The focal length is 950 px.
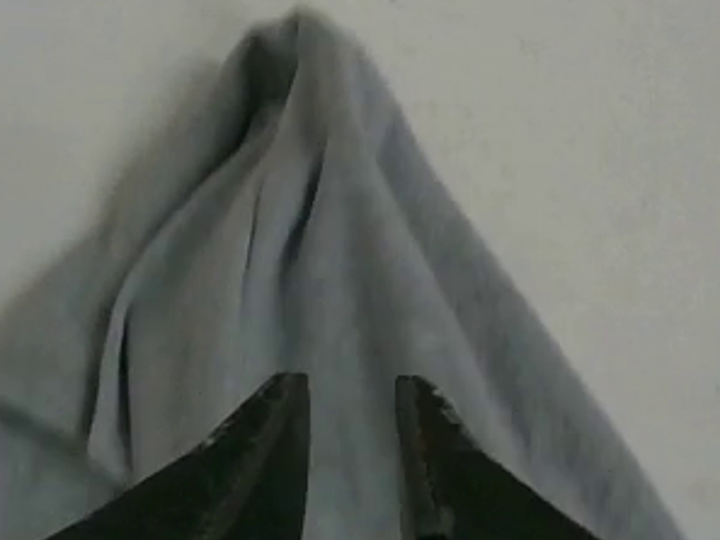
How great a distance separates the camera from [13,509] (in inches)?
10.32

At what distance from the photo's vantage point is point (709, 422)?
15.06 inches

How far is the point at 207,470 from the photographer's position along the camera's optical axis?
102 millimetres

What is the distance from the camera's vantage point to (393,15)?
35.8 cm

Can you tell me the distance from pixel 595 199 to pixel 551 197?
0.022 meters

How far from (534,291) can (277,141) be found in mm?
116

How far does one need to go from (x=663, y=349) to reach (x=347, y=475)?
155mm

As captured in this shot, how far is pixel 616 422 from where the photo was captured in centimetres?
36.1

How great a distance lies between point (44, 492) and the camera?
0.266m

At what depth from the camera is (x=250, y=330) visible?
0.296 metres

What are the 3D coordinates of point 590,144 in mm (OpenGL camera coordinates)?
(95, 52, -387)

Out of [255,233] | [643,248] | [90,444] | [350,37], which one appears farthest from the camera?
[643,248]

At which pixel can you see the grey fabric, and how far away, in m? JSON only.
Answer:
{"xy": [323, 207], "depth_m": 0.313}

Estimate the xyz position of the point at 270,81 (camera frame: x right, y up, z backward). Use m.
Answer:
(-0.030, 0.063, -0.320)

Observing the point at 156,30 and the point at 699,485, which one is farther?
the point at 699,485

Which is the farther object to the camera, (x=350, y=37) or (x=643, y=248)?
(x=643, y=248)

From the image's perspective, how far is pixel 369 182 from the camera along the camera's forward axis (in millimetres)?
321

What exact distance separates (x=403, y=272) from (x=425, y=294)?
0.011m
